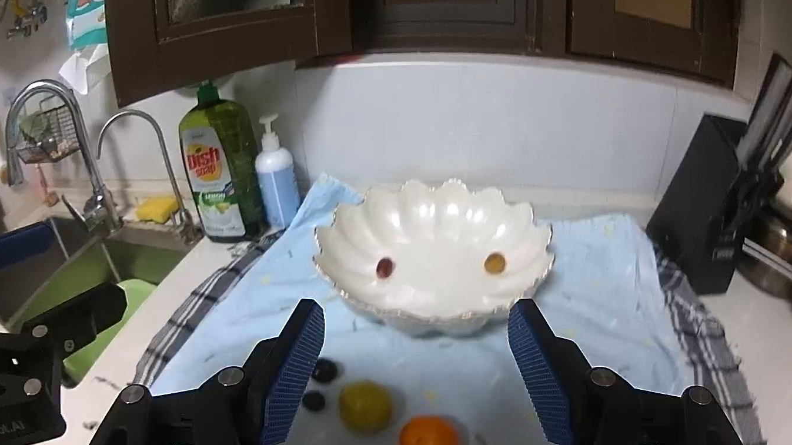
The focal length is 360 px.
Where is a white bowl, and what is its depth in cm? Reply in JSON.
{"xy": [438, 236], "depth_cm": 52.0}
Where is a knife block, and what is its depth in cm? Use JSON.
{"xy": [687, 224], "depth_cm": 39.2}
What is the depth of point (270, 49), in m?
0.40
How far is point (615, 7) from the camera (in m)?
0.45
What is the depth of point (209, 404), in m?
0.06
